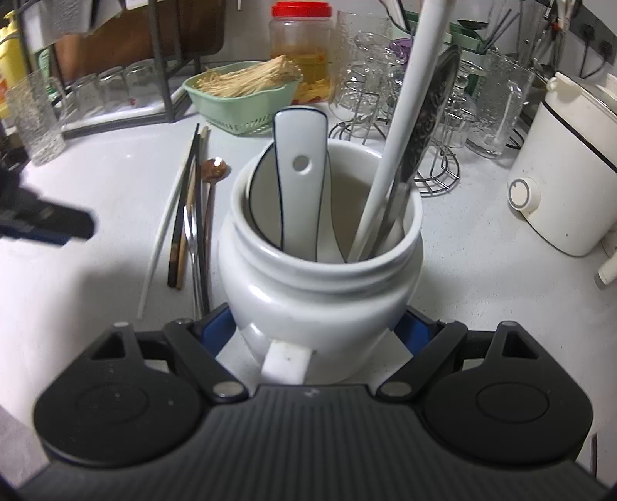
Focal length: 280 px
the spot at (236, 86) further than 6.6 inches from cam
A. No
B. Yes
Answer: B
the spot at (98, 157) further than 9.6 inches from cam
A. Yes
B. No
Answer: A
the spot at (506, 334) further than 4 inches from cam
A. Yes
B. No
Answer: B
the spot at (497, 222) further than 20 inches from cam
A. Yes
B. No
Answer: B
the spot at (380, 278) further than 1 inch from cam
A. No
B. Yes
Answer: B
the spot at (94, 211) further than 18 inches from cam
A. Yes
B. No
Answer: B
